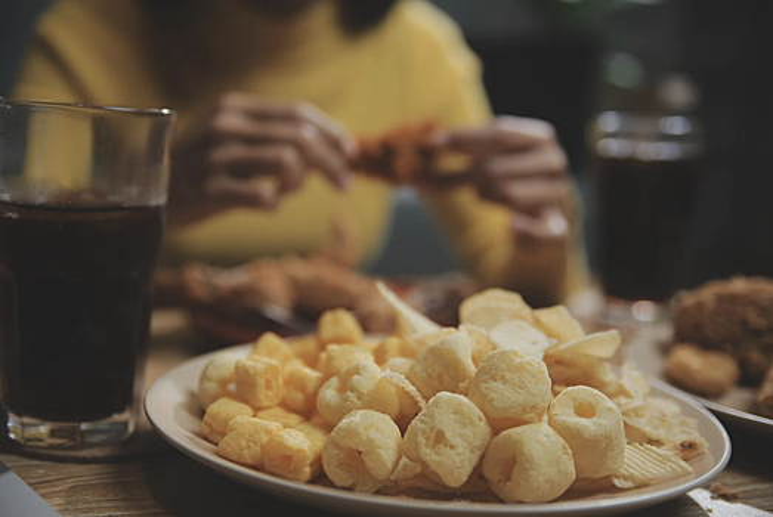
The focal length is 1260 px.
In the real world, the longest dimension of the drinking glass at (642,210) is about six inches.
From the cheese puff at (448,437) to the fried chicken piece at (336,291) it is eleven inches.
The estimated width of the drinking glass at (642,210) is three inches.
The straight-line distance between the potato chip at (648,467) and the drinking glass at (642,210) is sixteen inches.
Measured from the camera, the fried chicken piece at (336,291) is twenty-eight inches away.
